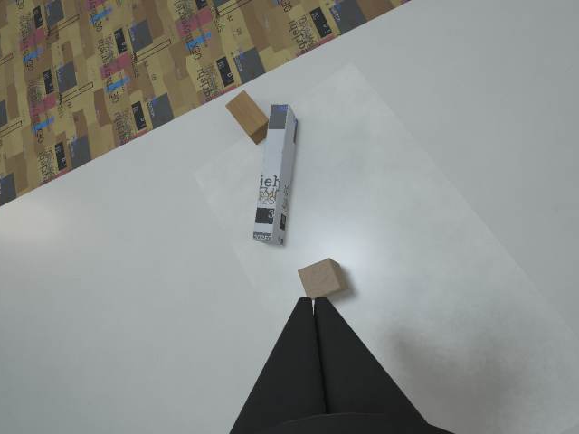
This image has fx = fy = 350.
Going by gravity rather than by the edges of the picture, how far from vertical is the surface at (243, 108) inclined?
~90 degrees.
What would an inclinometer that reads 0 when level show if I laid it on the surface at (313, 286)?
~0 degrees.
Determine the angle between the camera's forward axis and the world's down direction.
~19 degrees.
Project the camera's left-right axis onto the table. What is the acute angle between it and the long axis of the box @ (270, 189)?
~83 degrees.
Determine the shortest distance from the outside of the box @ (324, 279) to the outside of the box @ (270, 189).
~0.04 m.
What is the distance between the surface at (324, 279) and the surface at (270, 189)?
~0.11 m.
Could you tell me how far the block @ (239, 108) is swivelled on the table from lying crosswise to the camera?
~54 degrees.
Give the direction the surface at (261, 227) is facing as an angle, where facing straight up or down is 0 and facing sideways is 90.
~0 degrees.
